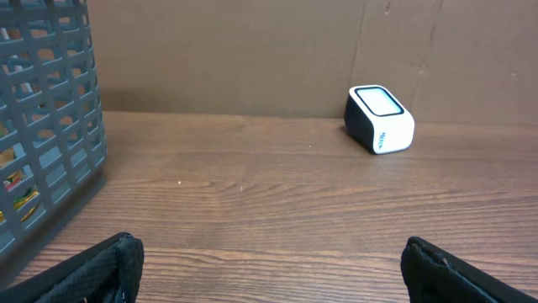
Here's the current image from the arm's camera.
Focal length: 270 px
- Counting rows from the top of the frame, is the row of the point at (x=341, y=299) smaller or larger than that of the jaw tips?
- Larger
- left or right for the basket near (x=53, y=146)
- Left
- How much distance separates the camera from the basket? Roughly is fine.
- About 27 cm
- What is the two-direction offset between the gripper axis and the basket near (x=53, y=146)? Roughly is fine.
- Left 22 cm, down 4 cm
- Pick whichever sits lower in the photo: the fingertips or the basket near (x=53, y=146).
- The fingertips
